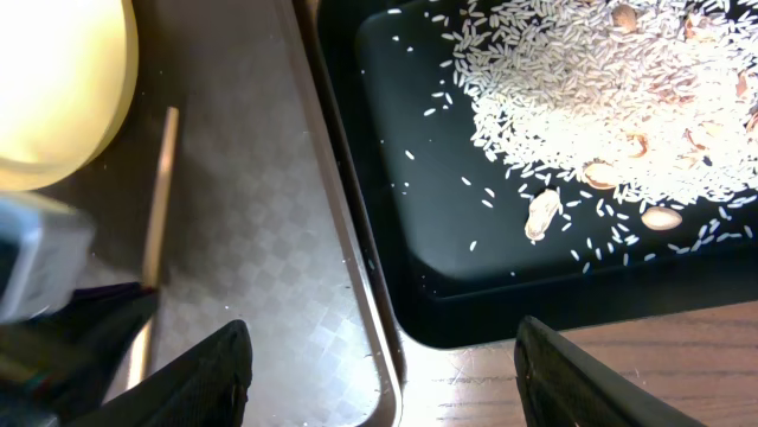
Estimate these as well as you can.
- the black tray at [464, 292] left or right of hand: Right
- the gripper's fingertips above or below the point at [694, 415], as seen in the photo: Above
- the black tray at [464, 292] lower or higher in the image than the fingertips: Higher
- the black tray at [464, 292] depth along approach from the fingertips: 4.5 in
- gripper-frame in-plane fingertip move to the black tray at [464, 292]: Right 2.0 in, down 2.6 in
